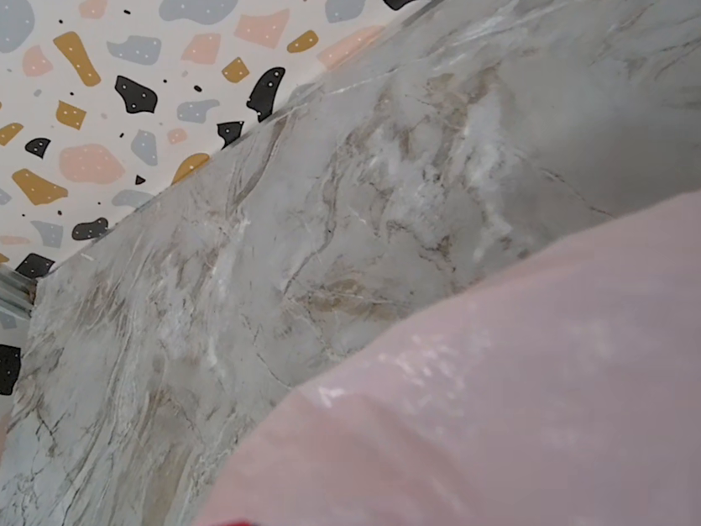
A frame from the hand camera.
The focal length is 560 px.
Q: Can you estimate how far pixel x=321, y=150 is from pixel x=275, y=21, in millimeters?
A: Approximately 117 millimeters
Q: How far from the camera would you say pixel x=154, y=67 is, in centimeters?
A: Approximately 45.6 centimeters
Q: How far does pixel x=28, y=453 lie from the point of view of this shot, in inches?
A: Approximately 17.7 inches
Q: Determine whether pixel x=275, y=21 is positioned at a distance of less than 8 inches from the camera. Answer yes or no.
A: No
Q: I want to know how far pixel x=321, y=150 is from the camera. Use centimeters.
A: Approximately 42.4 centimeters
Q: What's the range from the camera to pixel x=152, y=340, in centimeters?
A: Approximately 43.1 centimeters
